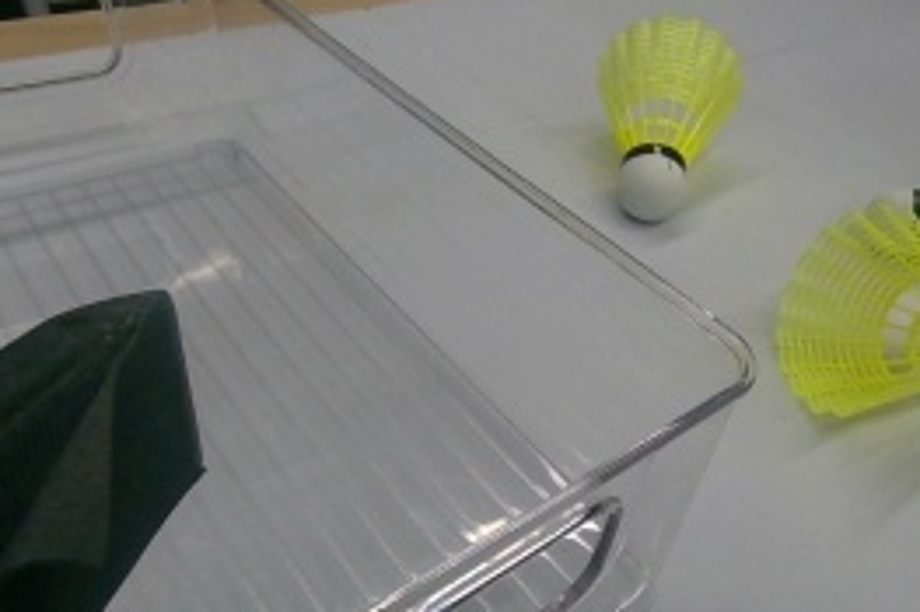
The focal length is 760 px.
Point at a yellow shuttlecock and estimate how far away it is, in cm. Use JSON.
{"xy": [673, 78], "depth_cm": 30.9}
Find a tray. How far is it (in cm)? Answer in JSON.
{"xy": [466, 386], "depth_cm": 23.2}
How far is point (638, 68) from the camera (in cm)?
31.2
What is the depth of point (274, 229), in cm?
27.7
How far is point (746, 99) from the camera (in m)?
0.412
